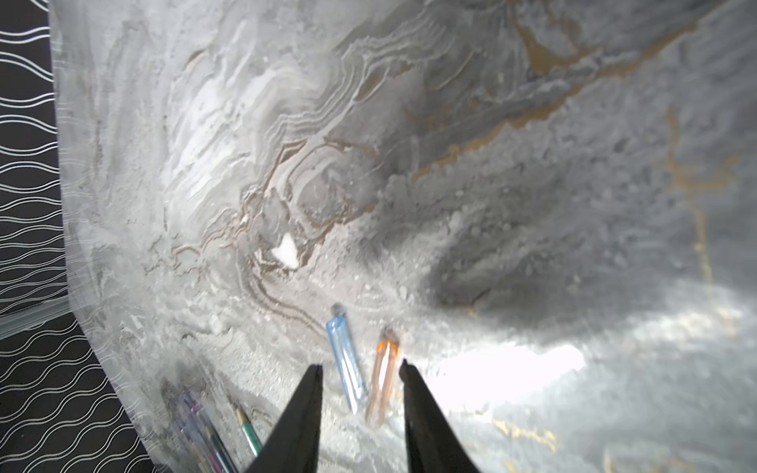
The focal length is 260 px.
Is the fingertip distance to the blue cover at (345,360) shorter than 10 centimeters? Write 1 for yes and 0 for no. 1
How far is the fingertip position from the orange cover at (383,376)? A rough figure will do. 2 inches
